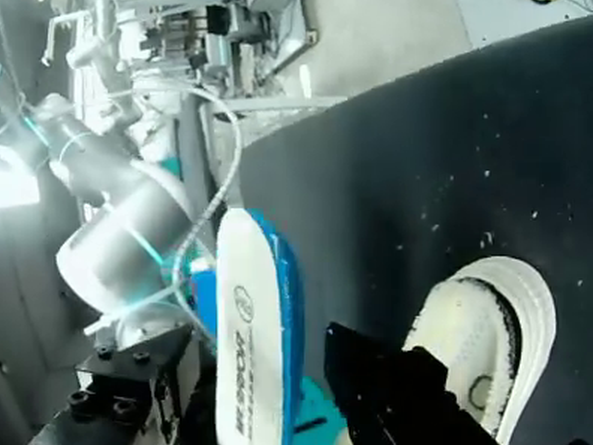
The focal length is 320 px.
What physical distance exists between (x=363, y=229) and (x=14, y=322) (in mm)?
4168

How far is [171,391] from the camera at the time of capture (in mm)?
79

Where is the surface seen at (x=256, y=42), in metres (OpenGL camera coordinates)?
(-0.253, 1.276, -1.982)

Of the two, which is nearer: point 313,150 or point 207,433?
point 207,433

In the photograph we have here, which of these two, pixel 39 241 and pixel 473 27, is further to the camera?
pixel 39 241

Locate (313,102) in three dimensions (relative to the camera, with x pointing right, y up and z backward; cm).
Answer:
(9.0, 55.9, -141.3)

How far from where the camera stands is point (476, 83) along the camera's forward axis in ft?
0.490

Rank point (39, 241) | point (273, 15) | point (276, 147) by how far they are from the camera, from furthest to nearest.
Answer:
point (39, 241) > point (273, 15) > point (276, 147)

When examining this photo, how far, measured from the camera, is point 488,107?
0.482 ft

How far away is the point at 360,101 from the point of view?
0.845ft

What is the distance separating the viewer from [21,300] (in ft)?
9.031

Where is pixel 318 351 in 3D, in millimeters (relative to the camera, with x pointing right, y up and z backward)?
(34, -184, -429)

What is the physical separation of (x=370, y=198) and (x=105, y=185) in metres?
0.316

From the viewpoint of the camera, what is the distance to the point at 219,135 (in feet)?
4.110

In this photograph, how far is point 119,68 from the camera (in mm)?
1063

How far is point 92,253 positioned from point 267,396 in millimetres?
284

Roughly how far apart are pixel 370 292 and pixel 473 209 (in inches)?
5.75

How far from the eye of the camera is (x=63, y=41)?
3.252 meters

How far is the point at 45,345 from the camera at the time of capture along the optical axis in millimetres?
3122

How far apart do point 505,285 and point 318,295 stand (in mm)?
292

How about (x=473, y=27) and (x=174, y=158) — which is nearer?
(x=473, y=27)

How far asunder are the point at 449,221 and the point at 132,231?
297 mm

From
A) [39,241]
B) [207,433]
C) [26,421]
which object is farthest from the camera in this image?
[39,241]
